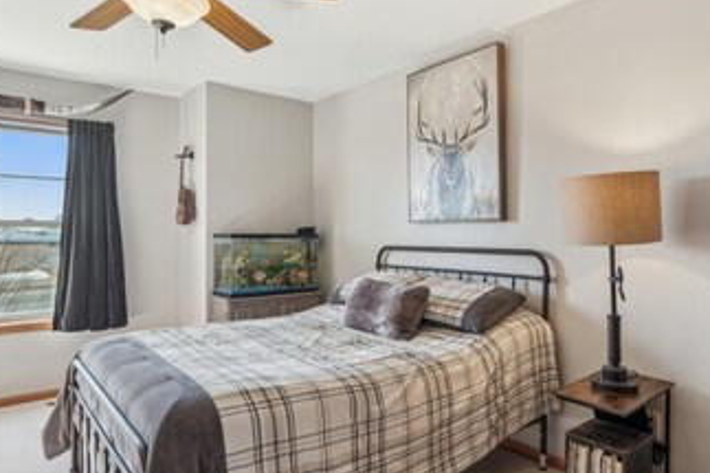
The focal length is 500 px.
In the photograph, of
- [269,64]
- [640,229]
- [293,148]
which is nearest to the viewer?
[640,229]

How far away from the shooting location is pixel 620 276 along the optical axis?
226cm

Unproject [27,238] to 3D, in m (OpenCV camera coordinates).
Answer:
(-2.55, 0.01, 4.17)

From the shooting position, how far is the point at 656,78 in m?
2.34

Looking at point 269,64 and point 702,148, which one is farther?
point 269,64

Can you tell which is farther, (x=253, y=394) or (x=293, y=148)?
(x=293, y=148)

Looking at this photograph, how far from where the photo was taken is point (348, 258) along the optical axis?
4406 millimetres

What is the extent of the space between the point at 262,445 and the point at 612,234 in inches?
62.8

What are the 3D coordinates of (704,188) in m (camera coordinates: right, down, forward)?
(1.59, -0.22, 2.16)

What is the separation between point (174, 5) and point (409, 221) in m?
2.22

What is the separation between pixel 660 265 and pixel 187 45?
311cm

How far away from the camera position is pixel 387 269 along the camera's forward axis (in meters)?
3.92

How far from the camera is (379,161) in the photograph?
159 inches

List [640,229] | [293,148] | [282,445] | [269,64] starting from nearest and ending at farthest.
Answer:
[282,445]
[640,229]
[269,64]
[293,148]

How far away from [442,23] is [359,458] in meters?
2.42

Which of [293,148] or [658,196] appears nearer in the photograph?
[658,196]

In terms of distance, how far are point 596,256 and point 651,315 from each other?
40 centimetres

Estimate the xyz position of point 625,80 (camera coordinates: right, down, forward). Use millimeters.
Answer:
(1392, -798, 2462)

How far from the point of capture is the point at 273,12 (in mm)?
2878

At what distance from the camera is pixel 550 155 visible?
281 centimetres

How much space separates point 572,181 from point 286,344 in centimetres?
158

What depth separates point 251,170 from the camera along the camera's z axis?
177 inches

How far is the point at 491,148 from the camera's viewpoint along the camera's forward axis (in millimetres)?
3069
